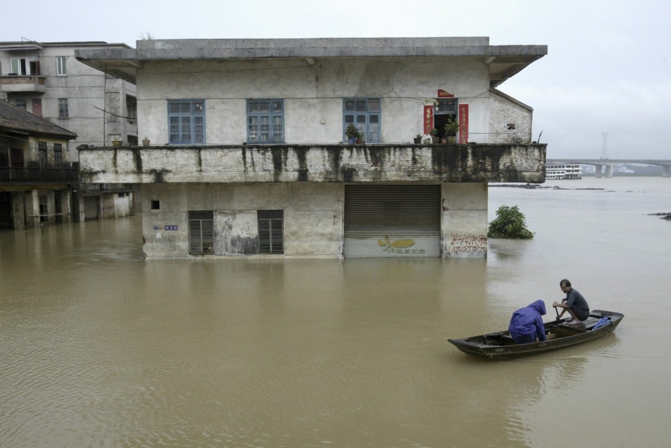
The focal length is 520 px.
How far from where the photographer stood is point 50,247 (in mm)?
21484

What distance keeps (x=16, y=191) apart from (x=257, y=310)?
22560 mm

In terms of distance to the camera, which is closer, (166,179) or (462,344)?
(462,344)

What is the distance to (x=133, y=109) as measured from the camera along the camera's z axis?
1447 inches

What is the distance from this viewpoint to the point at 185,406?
6.82 m

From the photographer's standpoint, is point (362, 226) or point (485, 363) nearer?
point (485, 363)

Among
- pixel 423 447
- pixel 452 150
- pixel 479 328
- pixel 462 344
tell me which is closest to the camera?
pixel 423 447

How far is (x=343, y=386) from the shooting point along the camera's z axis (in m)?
7.39

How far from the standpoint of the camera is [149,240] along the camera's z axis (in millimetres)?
17016

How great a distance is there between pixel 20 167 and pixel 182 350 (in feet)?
79.0

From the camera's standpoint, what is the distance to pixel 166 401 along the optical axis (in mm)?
6980

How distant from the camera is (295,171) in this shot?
15.8 m

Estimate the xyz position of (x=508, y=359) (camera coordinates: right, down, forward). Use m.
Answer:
(2.70, 2.10, 8.10)

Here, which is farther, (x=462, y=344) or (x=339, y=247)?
(x=339, y=247)

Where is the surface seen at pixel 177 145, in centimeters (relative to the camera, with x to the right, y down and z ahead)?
(-483, -239, 1598)

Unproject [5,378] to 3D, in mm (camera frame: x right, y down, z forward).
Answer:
(-4912, 2297, 7758)

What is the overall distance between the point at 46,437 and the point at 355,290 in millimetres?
7931

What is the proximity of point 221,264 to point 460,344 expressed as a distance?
1012cm

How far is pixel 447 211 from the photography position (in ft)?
54.8

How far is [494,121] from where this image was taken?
16469mm

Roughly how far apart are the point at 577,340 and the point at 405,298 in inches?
167

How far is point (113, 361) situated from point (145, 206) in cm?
931

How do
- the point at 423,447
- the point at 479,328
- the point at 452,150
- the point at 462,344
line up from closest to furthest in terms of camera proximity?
1. the point at 423,447
2. the point at 462,344
3. the point at 479,328
4. the point at 452,150
